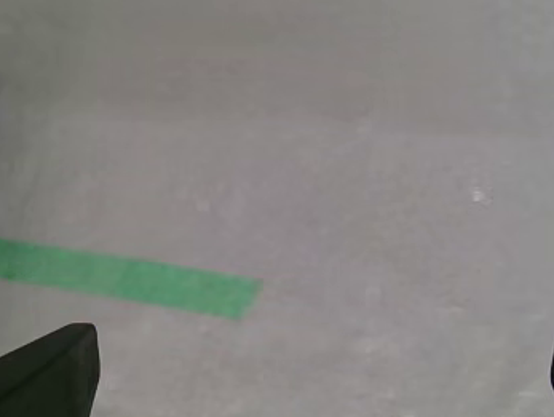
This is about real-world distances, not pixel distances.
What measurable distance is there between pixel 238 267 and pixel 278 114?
0.238 feet

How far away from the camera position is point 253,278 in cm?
27.7

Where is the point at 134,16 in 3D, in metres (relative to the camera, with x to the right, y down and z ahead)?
(-0.069, -0.092, 0.301)

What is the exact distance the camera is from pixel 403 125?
0.917ft

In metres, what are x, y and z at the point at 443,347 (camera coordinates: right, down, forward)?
(0.072, 0.060, 0.264)

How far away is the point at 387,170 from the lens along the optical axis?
27.7 cm

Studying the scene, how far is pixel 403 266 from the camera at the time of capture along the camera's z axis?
271 mm

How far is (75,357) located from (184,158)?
201 millimetres

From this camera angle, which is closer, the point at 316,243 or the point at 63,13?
the point at 316,243

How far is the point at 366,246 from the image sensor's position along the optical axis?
0.898 feet

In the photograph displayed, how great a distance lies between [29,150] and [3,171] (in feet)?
0.053

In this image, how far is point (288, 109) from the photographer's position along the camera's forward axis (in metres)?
0.287

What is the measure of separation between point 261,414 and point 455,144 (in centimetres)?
14.7

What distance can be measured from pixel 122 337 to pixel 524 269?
0.182 metres

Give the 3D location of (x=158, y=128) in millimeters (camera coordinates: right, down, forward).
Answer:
(-56, -37, 292)

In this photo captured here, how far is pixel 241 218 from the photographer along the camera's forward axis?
282 mm

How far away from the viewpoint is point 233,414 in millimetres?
270

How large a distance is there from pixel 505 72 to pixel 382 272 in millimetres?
104

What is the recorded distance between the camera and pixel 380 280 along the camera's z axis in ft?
0.889

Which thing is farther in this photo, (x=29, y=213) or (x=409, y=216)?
(x=29, y=213)
